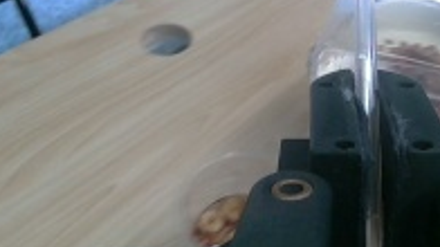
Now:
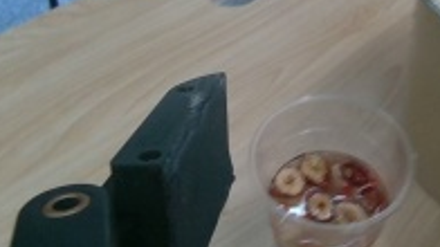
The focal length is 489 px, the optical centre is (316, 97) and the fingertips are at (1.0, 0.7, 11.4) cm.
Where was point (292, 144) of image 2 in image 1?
[216, 189]
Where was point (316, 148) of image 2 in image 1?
[234, 192]
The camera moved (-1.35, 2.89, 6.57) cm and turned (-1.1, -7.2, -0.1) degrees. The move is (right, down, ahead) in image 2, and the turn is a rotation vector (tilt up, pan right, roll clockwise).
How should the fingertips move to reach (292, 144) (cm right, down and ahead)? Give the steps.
In image 1: (216, 189)
Lens distortion: small
Without the rotation = (216, 189) rotated by (1.1, 7.2, 0.1) degrees = (279, 178)
Shift in y = 178 − 144 = 34 px
Pixels from centre = 178 − 97 = 81 px
Depth = (focal length × move down − pixels from centre × move ahead) / shift = (489 × 2.89 − 81 × 6.57) / 34 = (1413.21 − 532.17) / 34 = 881.04 / 34 = 25.9 cm
Right of the camera = (x − centre x) × depth / focal length = (292 − 316) × 25.9 / 489 = -1.3 cm
Down from the camera = (y − centre y) × depth / focal length = (144 − 97) × 25.9 / 489 = 2.5 cm
Offset = (right, down, depth) − fingertips = (-1.3, 2.5, 25.9) − (1.0, 0.7, 11.4) = (-2.3, 1.8, 14.5) cm
Between the fingers? no
